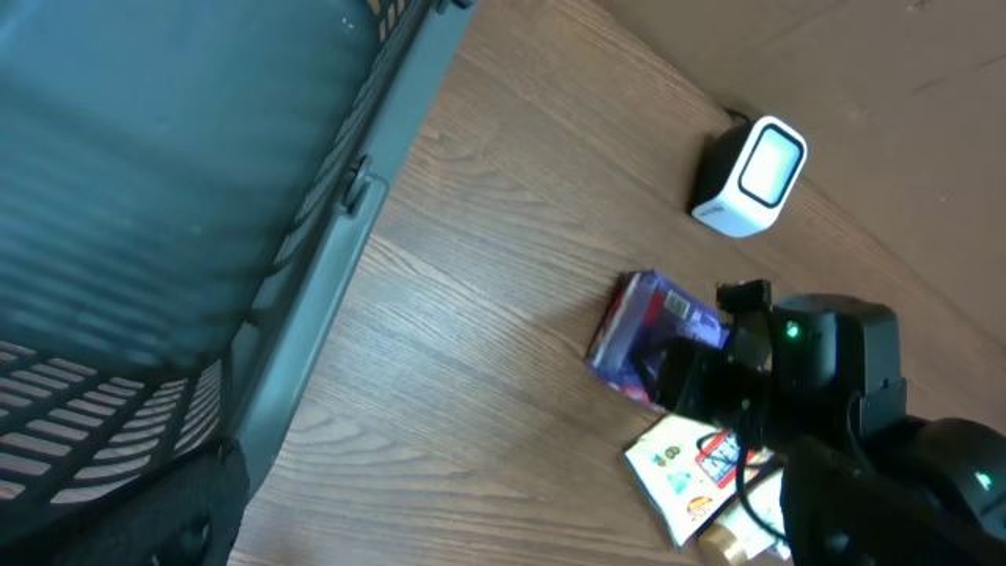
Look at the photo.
- distance from camera to the white barcode scanner?
A: 11.3 inches
B: 16.0 inches
C: 22.6 inches
D: 32.0 inches
- C
- how wide would u say the white barcode scanner is
A: 2.5 inches
B: 4.3 inches
- B
